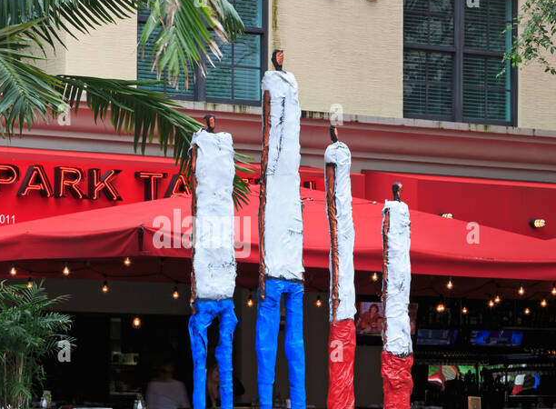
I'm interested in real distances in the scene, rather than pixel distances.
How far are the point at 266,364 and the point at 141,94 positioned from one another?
4.05 meters

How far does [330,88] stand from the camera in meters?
20.1

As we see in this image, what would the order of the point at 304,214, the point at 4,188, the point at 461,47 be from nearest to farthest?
the point at 304,214, the point at 4,188, the point at 461,47

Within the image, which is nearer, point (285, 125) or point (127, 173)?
point (285, 125)

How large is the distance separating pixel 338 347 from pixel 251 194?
482cm

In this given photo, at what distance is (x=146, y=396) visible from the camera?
742 inches

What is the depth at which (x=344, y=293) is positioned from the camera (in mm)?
9271

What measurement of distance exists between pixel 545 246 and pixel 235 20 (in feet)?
13.1

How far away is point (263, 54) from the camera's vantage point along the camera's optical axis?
1983 cm

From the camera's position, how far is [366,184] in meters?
19.7

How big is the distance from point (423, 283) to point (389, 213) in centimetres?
651

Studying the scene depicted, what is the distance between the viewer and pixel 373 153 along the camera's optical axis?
20020 mm

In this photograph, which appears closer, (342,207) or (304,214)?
(342,207)

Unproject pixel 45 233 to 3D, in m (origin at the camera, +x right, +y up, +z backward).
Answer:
(-2.09, -0.26, -12.16)

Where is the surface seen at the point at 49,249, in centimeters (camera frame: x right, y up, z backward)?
(-204, -40, -1204)

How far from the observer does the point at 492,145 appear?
68.0 feet

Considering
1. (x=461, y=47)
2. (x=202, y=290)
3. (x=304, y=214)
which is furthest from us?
(x=461, y=47)

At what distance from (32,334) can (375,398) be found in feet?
28.0

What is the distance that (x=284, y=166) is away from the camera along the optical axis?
9.26m

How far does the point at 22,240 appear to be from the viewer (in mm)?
12218

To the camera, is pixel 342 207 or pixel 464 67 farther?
pixel 464 67

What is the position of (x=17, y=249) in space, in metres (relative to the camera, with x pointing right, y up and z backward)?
(-2.35, -0.40, -12.20)

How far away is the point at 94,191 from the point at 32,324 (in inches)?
144
